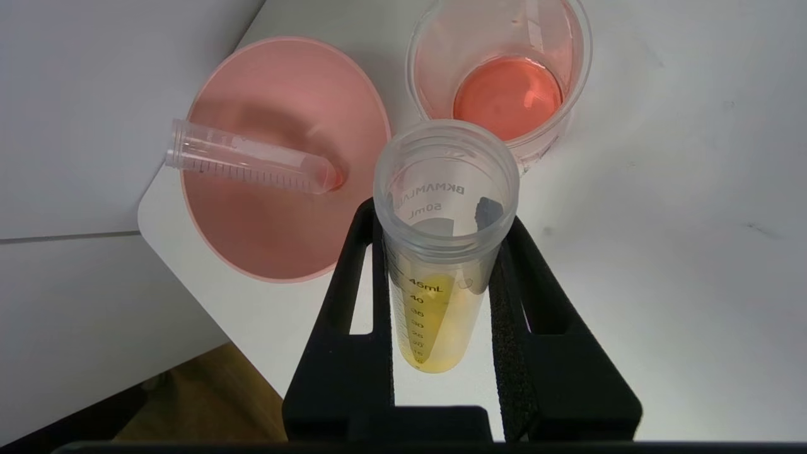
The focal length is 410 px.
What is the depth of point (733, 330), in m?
0.245
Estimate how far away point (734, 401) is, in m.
0.246
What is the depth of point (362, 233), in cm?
11.3
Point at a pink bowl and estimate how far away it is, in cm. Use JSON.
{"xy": [290, 95], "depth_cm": 29.5}
